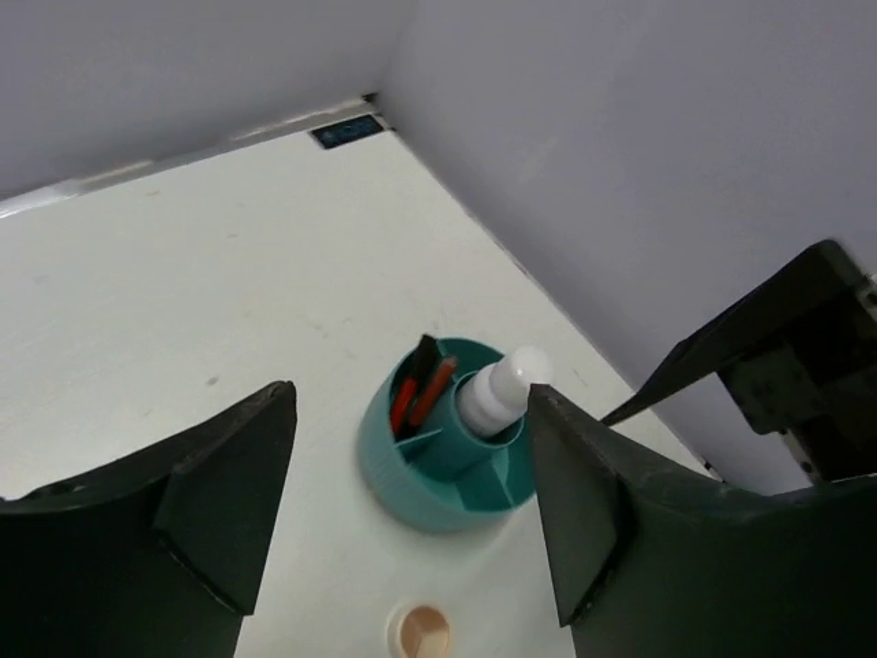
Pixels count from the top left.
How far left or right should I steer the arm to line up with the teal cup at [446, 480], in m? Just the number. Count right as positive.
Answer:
0.020
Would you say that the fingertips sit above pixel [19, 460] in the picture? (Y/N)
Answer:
Y.
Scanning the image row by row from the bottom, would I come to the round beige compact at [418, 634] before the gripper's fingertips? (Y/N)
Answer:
Y.
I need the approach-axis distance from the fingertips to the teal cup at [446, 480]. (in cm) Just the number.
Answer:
11.3
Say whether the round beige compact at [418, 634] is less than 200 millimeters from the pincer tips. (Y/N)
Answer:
N.
